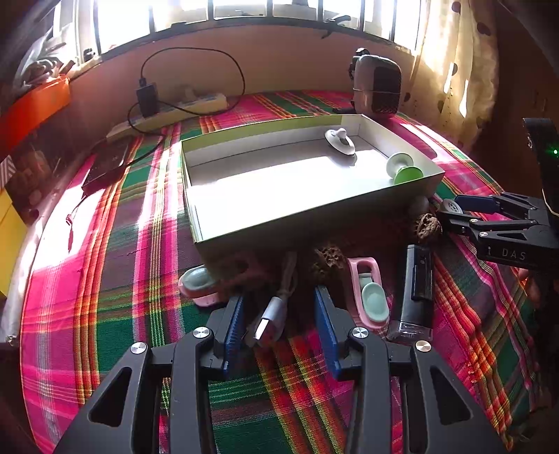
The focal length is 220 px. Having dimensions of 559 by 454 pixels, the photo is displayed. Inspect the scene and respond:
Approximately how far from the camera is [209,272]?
11.2 cm

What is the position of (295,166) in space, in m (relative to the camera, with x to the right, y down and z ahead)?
(0.016, -0.073, 0.215)

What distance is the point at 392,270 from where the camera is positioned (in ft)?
0.456

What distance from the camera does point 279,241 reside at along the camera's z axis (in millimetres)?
137

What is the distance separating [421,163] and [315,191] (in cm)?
13.5

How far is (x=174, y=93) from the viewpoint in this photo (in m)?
0.379

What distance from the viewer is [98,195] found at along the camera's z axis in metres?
0.196

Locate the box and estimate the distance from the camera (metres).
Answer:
(314, 217), 0.133 metres

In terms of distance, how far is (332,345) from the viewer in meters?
0.073

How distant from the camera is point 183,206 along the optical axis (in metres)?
0.179

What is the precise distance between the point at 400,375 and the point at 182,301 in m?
0.126

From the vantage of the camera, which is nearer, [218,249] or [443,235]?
[218,249]

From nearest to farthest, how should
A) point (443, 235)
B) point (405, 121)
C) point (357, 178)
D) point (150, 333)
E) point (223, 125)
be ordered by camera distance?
point (150, 333) < point (443, 235) < point (357, 178) < point (223, 125) < point (405, 121)

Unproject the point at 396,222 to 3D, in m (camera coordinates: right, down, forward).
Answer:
(0.101, -0.012, 0.168)

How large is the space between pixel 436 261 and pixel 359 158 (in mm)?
148

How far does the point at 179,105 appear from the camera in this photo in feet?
1.107

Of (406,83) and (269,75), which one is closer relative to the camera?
(269,75)

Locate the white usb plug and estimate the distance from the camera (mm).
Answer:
(267,322), 98 mm

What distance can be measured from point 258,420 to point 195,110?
0.447m
